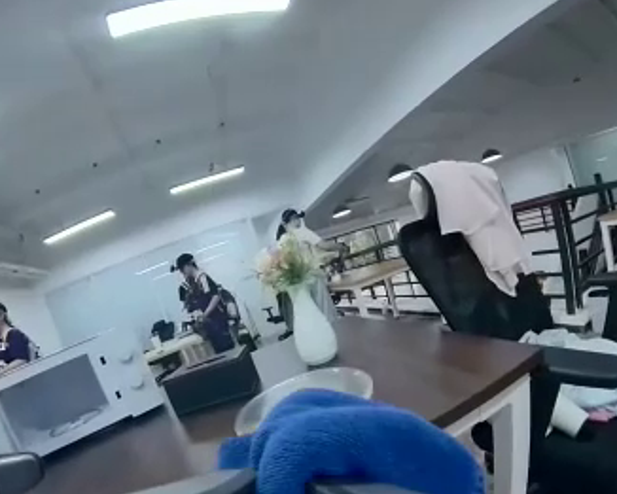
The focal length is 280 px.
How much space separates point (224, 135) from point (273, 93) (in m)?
1.14

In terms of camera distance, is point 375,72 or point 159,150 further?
point 159,150

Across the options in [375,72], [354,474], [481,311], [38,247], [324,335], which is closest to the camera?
[354,474]

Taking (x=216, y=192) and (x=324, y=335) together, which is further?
(x=216, y=192)

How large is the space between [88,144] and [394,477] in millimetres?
4772

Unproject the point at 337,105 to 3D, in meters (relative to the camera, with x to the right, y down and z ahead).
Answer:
(0.406, -1.929, 3.901)

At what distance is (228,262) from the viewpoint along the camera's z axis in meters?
5.22

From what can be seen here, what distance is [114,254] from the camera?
4507mm

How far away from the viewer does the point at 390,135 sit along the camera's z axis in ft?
11.37

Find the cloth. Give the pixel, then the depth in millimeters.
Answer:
(347, 443), 83 millimeters

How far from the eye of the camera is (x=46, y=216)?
13.307 ft

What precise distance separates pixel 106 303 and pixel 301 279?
16.579 ft

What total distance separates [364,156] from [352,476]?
13.637 feet

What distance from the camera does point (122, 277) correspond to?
4.44 meters

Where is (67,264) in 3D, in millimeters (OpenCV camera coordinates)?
(-4287, 50, 4172)

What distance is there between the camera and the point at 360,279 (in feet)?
9.21

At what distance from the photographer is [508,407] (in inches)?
15.01

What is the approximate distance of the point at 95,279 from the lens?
14.057ft
